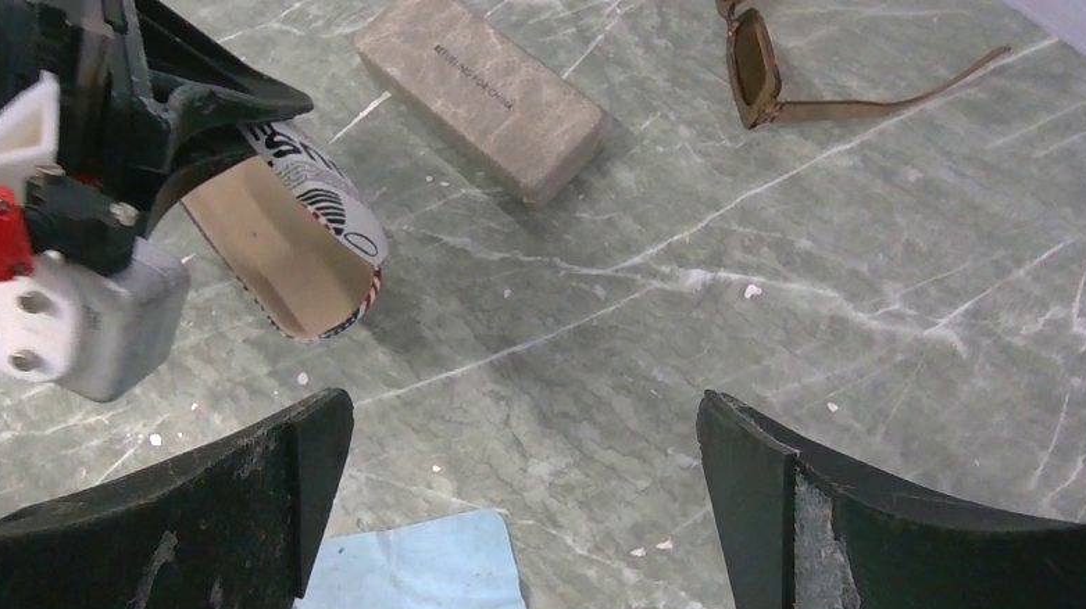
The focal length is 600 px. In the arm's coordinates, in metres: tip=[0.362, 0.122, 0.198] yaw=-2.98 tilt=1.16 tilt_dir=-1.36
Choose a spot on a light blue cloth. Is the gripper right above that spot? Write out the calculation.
Light blue cloth: at (411, 602)
Where the gripper would land: (571, 460)
Offset right in the picture: about -0.085 m
Offset up in the picture: about -0.074 m
Picture right, in the arm's axes = (cos(yaw), sin(yaw)) = (cos(-2.98), sin(-2.98)) = (-0.987, -0.161)
Picture up, in the arm's axes = (-sin(yaw), cos(yaw)) = (0.161, -0.987)
Move = offset right * picture right + offset up * picture up = -0.085 * (-0.987, -0.161) + (-0.074) * (0.161, -0.987) = (0.072, 0.087) m
Goal = tip + move = (0.362, 0.122) + (0.072, 0.087) = (0.434, 0.209) m
Length of the move = sqrt(0.072^2 + 0.087^2) = 0.113 m
Lined up (within 0.02 m)? 0.113 >= 0.02, so no
